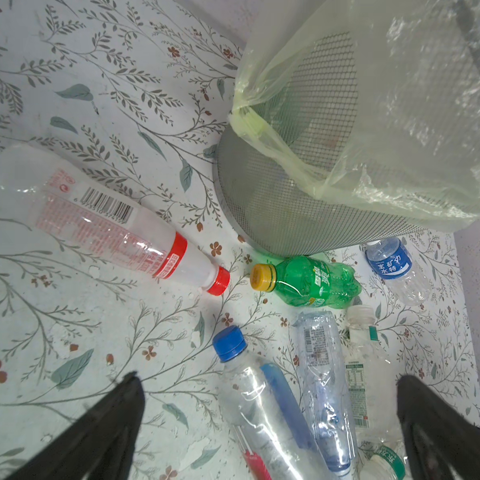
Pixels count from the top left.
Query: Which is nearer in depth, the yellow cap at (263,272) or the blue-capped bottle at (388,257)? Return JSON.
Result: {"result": "yellow cap"}
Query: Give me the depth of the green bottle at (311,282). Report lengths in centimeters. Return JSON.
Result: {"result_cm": 33}
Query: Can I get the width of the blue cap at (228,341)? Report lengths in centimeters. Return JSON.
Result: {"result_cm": 3}
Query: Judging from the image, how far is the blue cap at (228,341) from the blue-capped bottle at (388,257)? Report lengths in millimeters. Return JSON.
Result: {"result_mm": 308}
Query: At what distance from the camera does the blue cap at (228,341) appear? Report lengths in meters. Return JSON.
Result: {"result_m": 0.26}
